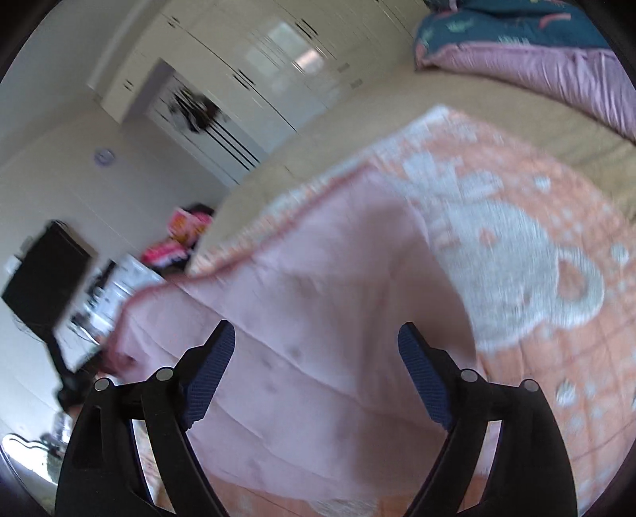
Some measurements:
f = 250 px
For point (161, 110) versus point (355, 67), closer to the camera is point (355, 67).
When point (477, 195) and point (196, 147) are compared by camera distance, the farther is point (196, 147).
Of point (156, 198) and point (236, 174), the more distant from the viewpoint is point (236, 174).
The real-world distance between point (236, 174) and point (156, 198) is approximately 4 feet.
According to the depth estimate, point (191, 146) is 9 feet from the camera.
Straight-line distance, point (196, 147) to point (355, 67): 8 feet.
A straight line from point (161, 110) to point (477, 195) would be 12 feet long.
